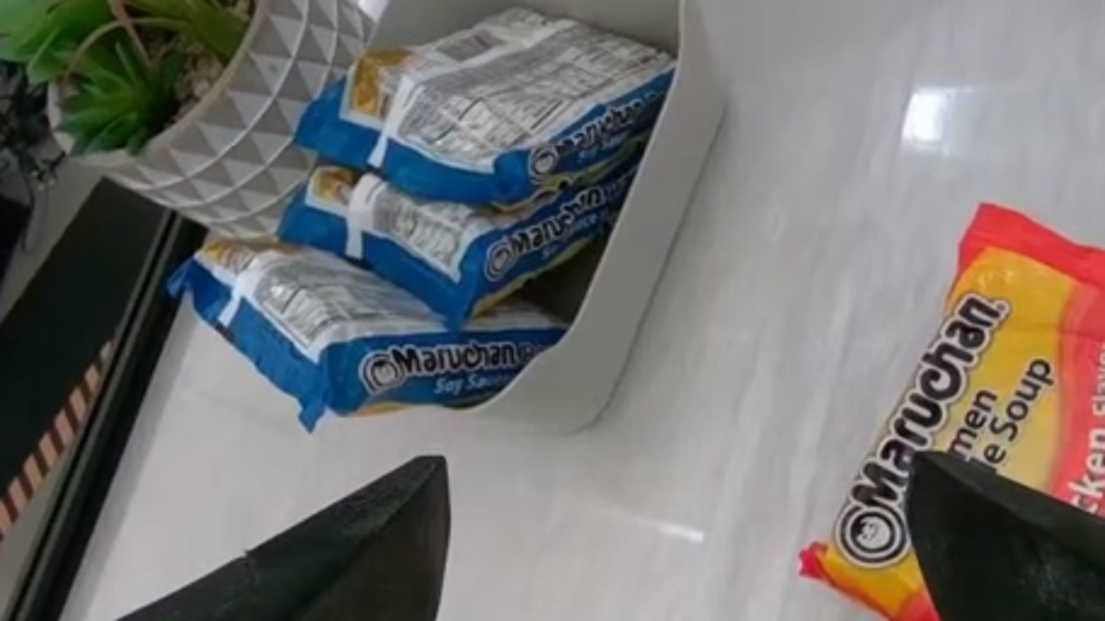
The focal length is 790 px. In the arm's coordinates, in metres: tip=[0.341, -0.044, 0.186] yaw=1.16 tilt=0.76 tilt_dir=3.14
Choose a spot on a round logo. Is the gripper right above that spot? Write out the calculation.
Round logo: at (868, 532)
Going straight down, the gripper lands at: (825, 570)
Gap right in the image ≈ 0.015 m
Gap up in the image ≈ 0.011 m
Image right, in the arm's axes = (cos(yaw), sin(yaw)) = (cos(1.16), sin(1.16)) = (0.399, 0.917)
Image up, in the arm's axes = (-sin(yaw), cos(yaw)) = (-0.917, 0.399)
Move = gap right × image right + gap up × image up = 0.015 × (0.399, 0.917) + 0.011 × (-0.917, 0.399) = (-0.004, 0.018) m
Target = tip + move = (0.341, -0.044) + (-0.004, 0.018) = (0.337, -0.026) m
Length of the move = √((-0.004)² + 0.018²) = 0.018 m
Lined up (within 0.02 m)? 0.018 < 0.02, so yes
